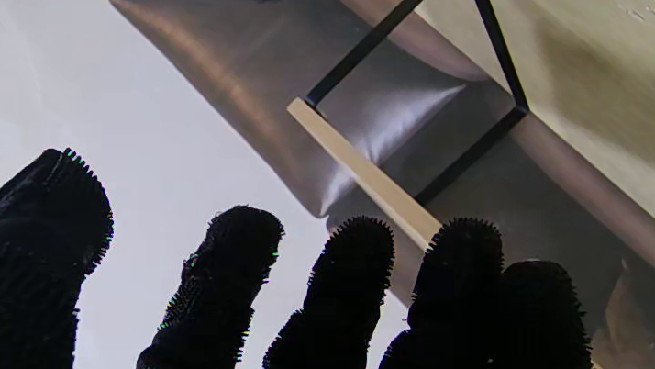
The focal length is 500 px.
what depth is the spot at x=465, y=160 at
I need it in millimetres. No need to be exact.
523
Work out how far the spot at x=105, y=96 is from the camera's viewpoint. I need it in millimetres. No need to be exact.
582
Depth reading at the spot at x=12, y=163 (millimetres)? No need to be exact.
572
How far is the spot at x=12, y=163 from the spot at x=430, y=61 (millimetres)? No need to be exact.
508
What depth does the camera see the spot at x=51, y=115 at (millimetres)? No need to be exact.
580
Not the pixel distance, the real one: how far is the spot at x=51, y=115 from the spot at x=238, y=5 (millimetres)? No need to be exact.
270
